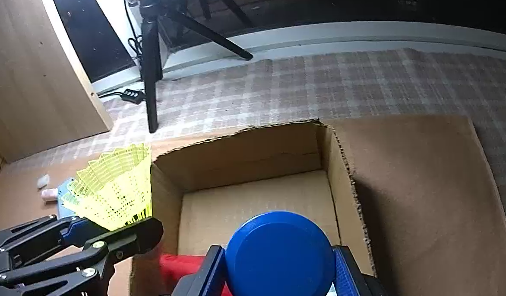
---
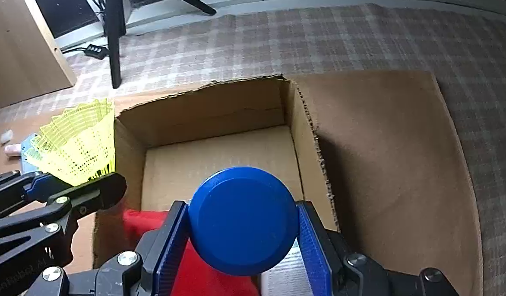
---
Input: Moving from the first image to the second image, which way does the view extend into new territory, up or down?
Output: down
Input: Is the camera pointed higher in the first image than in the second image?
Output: yes
